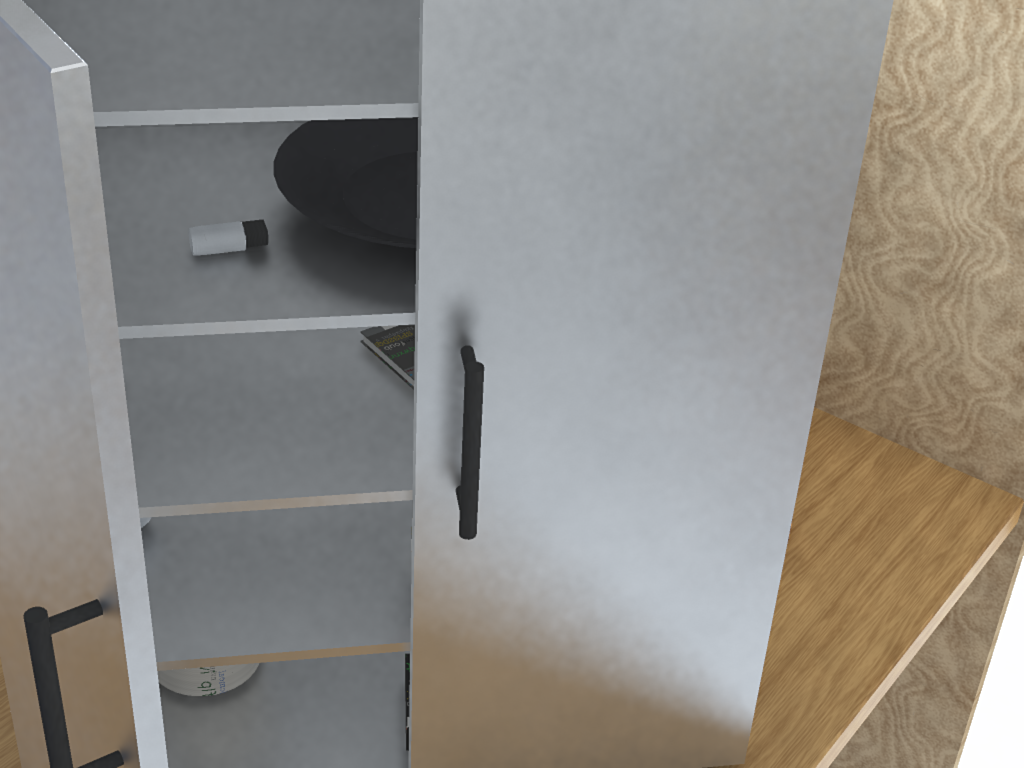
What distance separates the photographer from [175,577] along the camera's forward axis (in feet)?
3.768

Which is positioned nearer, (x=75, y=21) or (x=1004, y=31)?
(x=75, y=21)

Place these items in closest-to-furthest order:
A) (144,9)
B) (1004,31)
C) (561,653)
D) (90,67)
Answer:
(90,67)
(144,9)
(561,653)
(1004,31)

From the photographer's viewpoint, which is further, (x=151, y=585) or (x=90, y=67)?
(x=151, y=585)

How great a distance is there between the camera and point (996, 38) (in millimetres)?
1303

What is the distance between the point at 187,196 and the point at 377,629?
0.318 m

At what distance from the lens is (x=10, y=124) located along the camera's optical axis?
2.124 feet

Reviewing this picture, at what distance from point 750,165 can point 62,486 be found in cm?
40.9

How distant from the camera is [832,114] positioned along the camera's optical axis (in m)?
0.898

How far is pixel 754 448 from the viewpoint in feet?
3.391

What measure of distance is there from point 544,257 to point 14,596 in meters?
0.362

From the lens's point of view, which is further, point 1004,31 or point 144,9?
point 1004,31

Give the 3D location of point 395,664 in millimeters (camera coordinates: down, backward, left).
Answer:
(219, -1275, 91)

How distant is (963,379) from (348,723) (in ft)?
2.091

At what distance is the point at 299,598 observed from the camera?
1.137 meters

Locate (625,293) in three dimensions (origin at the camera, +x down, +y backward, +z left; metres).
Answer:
(-0.052, -0.947, -0.066)

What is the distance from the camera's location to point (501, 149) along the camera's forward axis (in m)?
0.879

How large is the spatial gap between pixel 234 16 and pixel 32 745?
0.478 metres

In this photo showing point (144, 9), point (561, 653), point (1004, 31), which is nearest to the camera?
point (144, 9)

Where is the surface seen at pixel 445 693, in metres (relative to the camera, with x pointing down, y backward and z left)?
(0.212, -1.122, 0.046)

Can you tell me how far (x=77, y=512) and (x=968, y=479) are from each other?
980mm

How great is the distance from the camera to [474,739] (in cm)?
115.4

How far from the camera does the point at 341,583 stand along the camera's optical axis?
115.2cm
